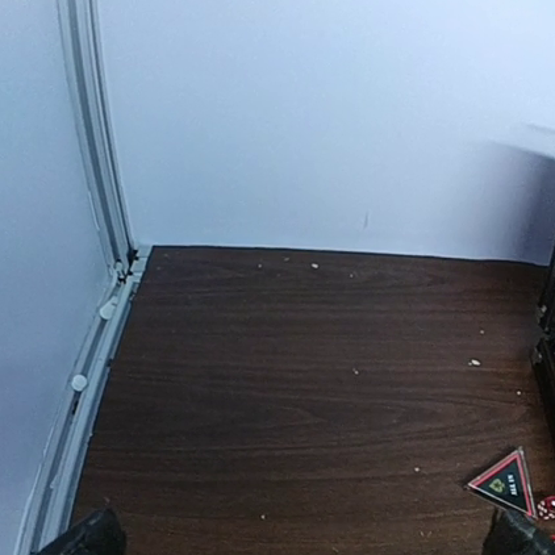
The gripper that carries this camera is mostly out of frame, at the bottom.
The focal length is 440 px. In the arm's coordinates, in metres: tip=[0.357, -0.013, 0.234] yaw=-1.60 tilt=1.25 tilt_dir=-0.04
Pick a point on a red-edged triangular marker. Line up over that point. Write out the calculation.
Red-edged triangular marker: at (504, 484)
Going straight down, the gripper lands: below the picture
Error right in the picture ≈ 0.179 m
Error up in the picture ≈ 0.112 m
Picture right, in the arm's axes = (cos(yaw), sin(yaw)) = (cos(-1.60), sin(-1.60)) = (-0.029, -1.000)
Picture up, in the arm's axes = (-sin(yaw), cos(yaw)) = (1.000, -0.029)
Move = error right × picture right + error up × picture up = 0.179 × (-0.029, -1.000) + 0.112 × (1.000, -0.029) = (0.107, -0.182) m
New position = tip + move = (0.357, -0.013) + (0.107, -0.182) = (0.464, -0.195) m
Distance to move = √(0.107² + (-0.182)²) = 0.211 m
Already lined up (within 0.02 m)? 0.211 ≥ 0.02, so no
